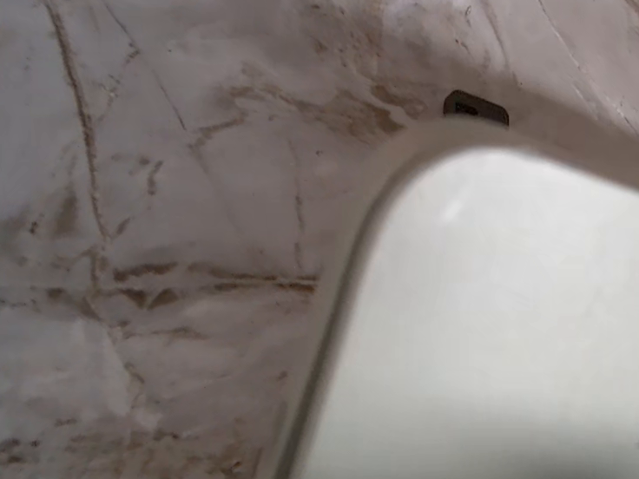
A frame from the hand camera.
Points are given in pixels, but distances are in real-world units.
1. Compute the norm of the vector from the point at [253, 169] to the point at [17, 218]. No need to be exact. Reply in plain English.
They're about 7 cm apart.
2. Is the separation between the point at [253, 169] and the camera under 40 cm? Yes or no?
yes
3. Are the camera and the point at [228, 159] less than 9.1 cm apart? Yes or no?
no
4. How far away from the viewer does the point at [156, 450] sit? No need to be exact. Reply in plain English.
I'd say 18 cm.
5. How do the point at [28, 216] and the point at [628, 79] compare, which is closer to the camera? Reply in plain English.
Pretty sure it's the point at [28, 216].
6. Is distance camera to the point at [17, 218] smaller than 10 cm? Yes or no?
no
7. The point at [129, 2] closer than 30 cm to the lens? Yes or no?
yes
